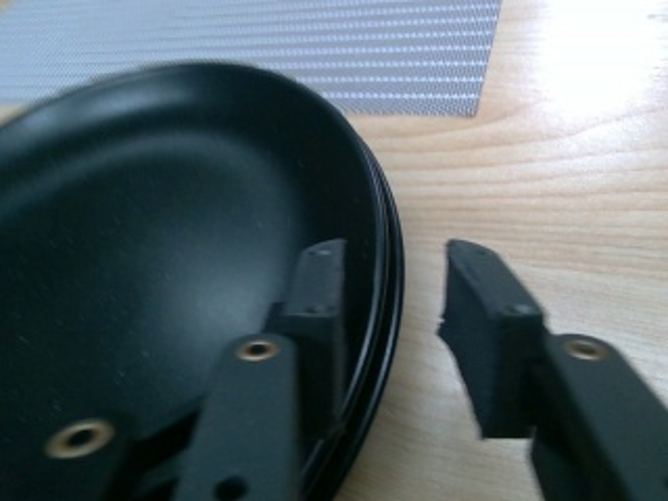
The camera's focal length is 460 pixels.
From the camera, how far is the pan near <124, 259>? 18.1 centimetres
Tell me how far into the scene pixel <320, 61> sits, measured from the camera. 25.8 centimetres
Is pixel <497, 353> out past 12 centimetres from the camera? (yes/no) no
